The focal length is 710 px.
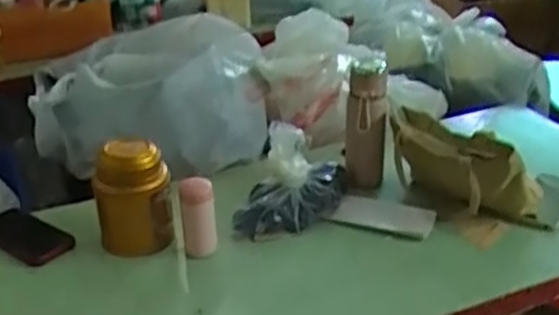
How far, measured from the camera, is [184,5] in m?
1.97

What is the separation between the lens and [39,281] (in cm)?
108.1

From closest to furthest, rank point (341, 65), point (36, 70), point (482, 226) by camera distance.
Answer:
1. point (482, 226)
2. point (341, 65)
3. point (36, 70)

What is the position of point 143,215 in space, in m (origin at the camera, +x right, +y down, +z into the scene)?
(-0.214, 0.092, 1.126)

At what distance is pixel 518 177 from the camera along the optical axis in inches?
42.34

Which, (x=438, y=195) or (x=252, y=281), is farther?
(x=438, y=195)

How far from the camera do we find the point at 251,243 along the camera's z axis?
1.11 meters

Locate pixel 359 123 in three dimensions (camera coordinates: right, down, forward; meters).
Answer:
(0.139, -0.058, 1.232)

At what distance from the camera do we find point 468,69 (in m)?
1.60

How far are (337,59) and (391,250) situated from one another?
1.649 ft

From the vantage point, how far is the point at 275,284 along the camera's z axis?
3.436ft

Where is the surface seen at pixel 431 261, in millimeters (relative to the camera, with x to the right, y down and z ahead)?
(232, 159, 1086)

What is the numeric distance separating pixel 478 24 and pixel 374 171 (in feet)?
1.95

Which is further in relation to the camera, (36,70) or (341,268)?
(36,70)

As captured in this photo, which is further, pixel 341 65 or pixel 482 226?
pixel 341 65

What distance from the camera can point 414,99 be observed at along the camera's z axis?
1.53 meters

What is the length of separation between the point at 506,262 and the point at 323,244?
281mm

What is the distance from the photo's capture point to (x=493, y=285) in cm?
105.5

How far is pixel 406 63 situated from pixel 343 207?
0.58m

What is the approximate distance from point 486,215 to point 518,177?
0.10 meters

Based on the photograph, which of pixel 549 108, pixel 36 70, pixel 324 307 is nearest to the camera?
pixel 324 307

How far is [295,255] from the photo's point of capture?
3.585 feet

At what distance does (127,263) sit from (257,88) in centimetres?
54.7
